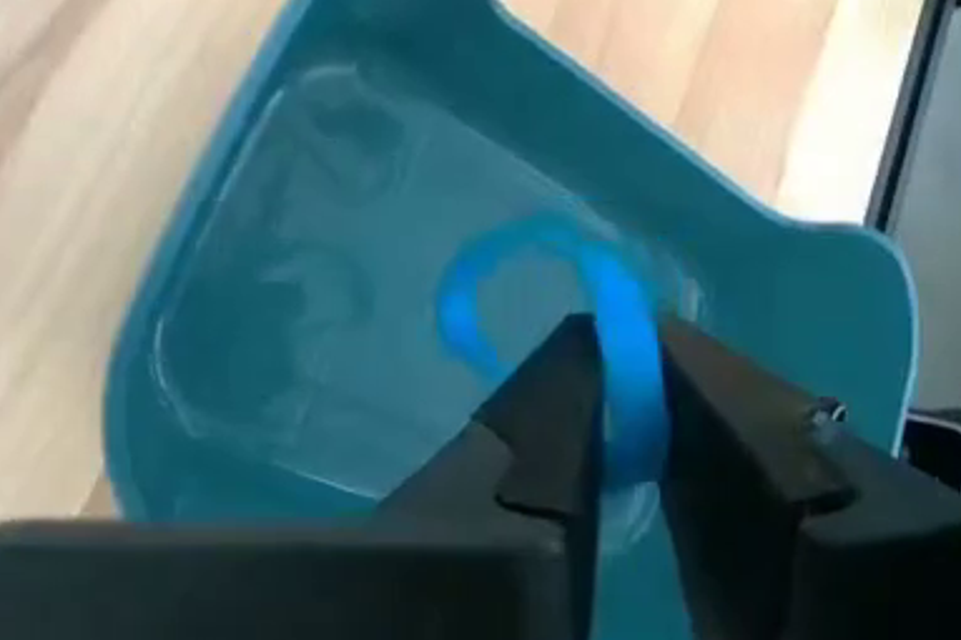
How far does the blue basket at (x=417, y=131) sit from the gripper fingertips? around 3 in
